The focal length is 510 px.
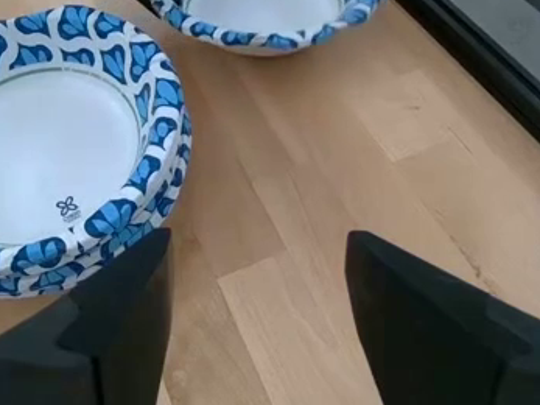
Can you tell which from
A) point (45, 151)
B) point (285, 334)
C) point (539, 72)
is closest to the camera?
point (285, 334)

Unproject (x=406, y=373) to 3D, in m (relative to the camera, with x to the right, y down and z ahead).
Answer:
(0.021, 0.027, 0.084)

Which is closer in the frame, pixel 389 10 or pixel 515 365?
pixel 515 365

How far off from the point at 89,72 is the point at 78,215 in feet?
0.32

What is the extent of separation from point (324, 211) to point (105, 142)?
0.482 feet

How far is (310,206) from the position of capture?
0.33 meters

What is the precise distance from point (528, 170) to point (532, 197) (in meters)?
0.02

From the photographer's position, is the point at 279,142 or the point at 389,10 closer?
the point at 279,142

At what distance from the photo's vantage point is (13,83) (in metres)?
0.32

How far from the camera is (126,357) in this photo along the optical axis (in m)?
0.07

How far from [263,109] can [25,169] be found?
0.17m

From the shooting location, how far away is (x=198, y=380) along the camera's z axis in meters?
0.27

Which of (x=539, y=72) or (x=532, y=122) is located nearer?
(x=532, y=122)

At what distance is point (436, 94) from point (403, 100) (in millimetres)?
27

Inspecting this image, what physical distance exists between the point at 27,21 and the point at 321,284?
0.25 metres

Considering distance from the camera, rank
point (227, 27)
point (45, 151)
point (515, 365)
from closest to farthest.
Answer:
point (515, 365) < point (45, 151) < point (227, 27)

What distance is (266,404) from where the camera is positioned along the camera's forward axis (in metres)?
0.27

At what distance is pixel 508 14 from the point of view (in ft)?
5.95

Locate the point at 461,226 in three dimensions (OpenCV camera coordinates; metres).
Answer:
(0.118, 0.015, 0.334)

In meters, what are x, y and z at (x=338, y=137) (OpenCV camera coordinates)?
(0.047, -0.046, 0.366)

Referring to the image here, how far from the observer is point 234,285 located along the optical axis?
0.30 metres

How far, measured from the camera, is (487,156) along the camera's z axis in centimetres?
36.5

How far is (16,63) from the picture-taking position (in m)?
0.32
